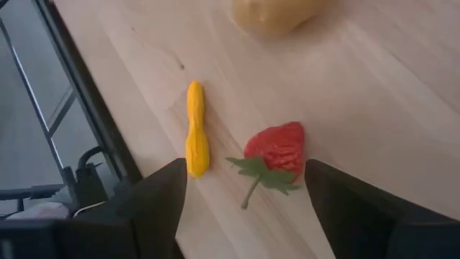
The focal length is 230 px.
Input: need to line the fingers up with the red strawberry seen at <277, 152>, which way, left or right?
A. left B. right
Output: B
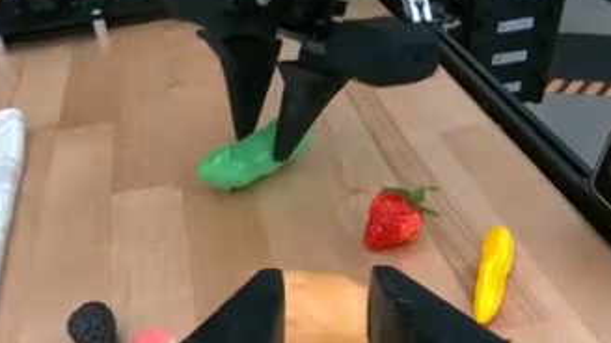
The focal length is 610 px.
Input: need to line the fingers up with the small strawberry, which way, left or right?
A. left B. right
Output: B
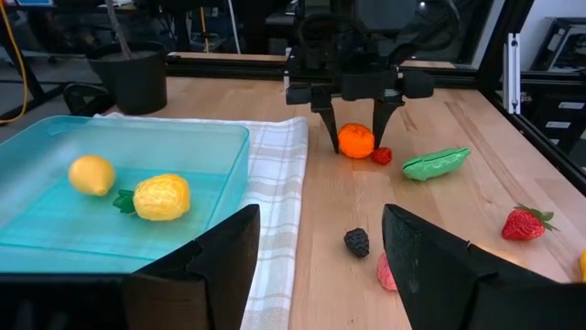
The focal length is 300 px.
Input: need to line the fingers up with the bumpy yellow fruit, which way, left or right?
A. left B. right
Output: A
